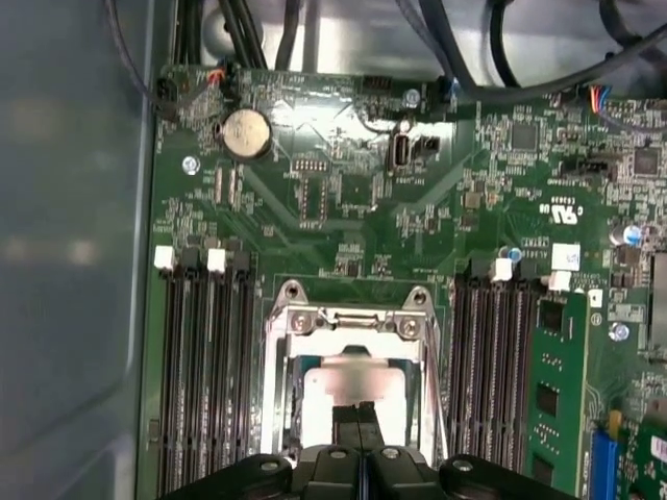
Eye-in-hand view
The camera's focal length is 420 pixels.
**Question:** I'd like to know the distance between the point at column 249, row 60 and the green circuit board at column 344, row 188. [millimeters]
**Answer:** 74 millimeters

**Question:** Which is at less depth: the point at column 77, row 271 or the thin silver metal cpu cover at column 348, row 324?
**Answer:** The point at column 77, row 271

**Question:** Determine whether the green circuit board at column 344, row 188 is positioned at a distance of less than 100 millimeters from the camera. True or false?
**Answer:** False

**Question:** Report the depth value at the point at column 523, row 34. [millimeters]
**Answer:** 199 millimeters

